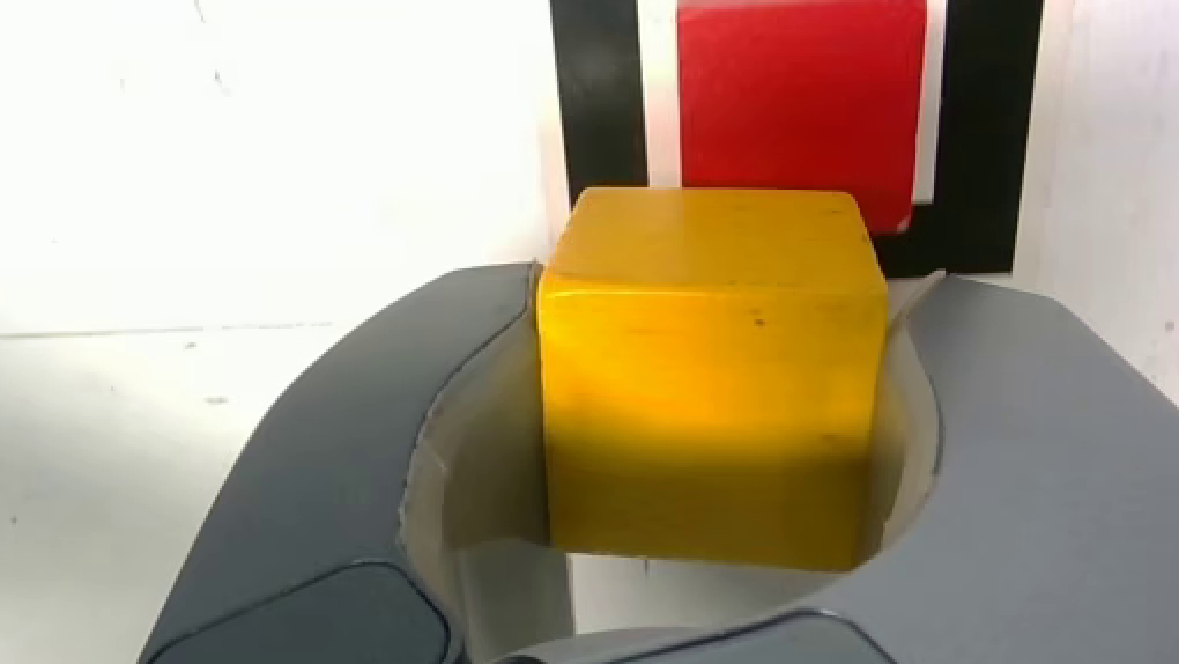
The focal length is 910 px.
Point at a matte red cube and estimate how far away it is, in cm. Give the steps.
Location: (803, 100)
Endpoints: (680, 105), (918, 105)
Apparent size = 918 - 680 = 238 px
Physical size ≈ 3.8 cm
Distance = focal length × physical size / apparent size = 910 × 3.8 / 238 = 14.5 cm
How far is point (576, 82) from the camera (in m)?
0.194
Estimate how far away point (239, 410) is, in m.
0.244
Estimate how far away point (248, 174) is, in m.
0.213
